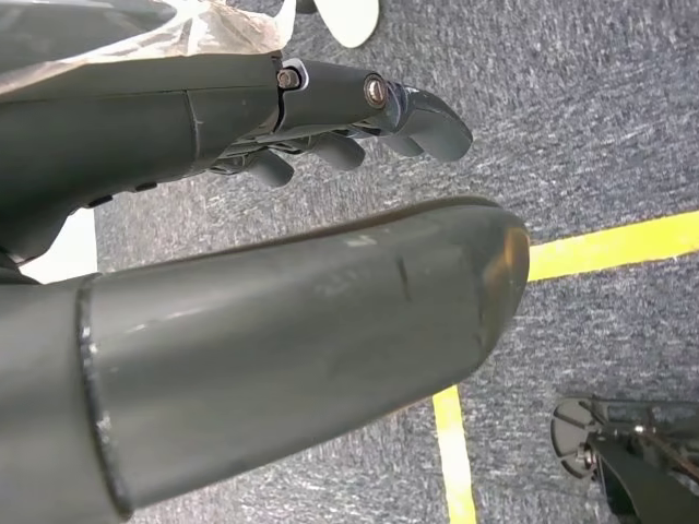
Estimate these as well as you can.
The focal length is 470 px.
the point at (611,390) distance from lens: 543 mm
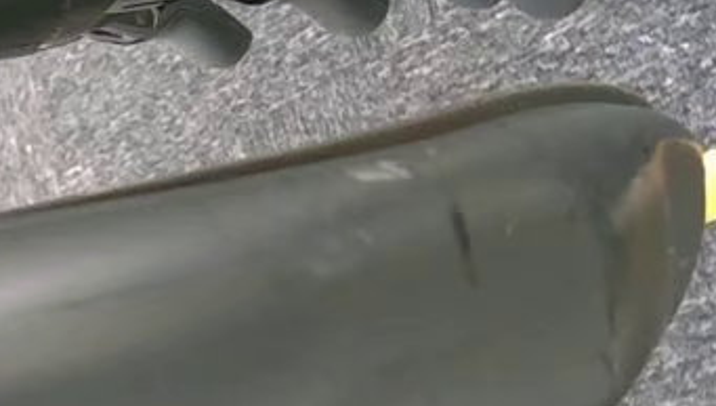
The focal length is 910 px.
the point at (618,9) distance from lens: 652 mm
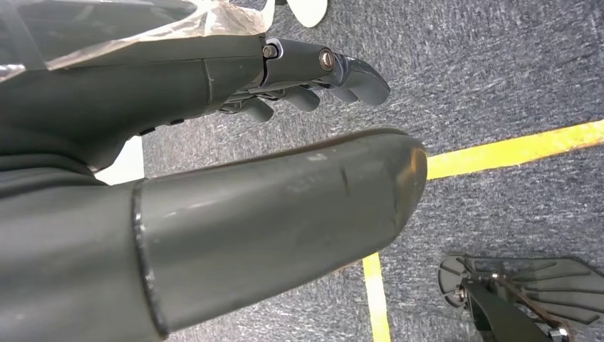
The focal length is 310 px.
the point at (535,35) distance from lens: 501 mm
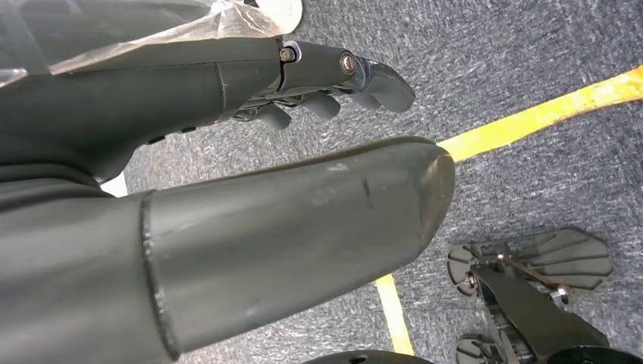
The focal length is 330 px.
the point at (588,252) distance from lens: 468 mm
